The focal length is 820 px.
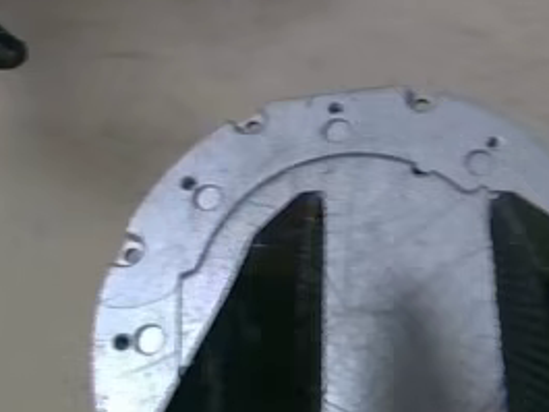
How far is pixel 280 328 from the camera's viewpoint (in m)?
0.08

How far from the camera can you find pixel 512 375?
8.6 cm

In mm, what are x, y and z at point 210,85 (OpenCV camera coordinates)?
(-16, -32, 214)

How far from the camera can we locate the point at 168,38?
8.92 inches

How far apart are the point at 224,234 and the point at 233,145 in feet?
0.06

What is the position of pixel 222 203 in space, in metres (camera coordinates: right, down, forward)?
(-0.009, -0.001, 0.145)

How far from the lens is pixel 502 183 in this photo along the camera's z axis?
0.14m

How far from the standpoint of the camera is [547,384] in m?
0.08

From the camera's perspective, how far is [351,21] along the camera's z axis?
8.54 inches

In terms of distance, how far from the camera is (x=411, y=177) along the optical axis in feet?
0.45

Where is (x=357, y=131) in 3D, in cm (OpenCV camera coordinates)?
(1.5, -1.4, 14.6)

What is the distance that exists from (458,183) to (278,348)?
0.07 meters

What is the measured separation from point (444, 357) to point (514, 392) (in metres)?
0.03

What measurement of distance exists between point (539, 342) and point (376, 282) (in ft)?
0.17

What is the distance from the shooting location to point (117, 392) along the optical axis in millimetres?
148

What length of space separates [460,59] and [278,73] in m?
0.05

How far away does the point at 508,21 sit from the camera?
0.20 metres
